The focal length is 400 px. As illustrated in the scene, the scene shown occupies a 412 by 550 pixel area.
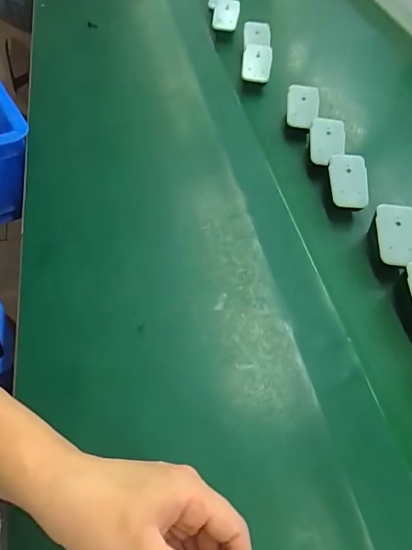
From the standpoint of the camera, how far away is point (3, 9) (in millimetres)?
1105

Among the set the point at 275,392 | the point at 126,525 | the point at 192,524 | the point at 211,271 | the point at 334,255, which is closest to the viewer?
the point at 126,525

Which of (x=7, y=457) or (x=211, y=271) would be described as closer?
(x=7, y=457)

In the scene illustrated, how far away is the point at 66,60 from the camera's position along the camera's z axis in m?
0.822

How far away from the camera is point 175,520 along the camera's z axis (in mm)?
214

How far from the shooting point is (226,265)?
1.359ft

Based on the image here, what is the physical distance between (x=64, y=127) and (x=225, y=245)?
32.53 inches

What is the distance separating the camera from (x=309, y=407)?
341 mm

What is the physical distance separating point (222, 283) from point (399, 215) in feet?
0.643

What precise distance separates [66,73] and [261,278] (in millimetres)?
729

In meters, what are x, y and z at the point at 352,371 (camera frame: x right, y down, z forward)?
(0.129, 0.084, 0.354)

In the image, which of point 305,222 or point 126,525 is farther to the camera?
point 305,222

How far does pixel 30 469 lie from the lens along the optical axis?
210 mm

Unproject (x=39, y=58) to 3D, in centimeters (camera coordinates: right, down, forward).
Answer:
(-35.8, -46.4, 86.4)

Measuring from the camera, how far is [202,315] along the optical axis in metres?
0.383

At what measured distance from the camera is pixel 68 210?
129.2 centimetres

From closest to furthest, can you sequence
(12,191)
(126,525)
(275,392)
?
(126,525), (275,392), (12,191)

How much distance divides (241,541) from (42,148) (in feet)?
3.815

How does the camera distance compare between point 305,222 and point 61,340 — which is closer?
point 61,340

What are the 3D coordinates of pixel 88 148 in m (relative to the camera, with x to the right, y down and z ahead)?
(-0.324, -0.349, 1.115)

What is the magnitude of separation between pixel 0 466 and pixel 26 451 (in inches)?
0.65

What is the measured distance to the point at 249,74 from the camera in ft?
1.881

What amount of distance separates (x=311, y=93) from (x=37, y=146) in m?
0.911
